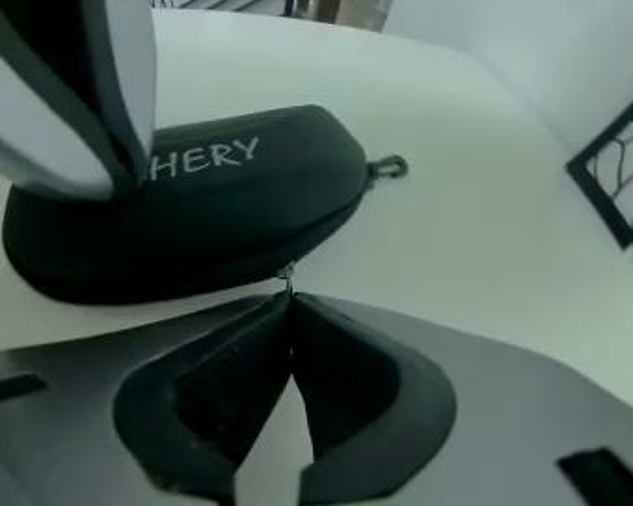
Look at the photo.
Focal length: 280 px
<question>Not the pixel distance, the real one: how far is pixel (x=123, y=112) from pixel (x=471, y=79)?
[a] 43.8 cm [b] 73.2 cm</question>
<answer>[a] 43.8 cm</answer>
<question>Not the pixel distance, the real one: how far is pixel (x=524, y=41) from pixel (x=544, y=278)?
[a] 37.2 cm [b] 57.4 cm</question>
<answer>[a] 37.2 cm</answer>
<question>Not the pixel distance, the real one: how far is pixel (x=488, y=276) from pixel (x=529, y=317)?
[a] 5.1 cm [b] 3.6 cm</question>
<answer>[b] 3.6 cm</answer>
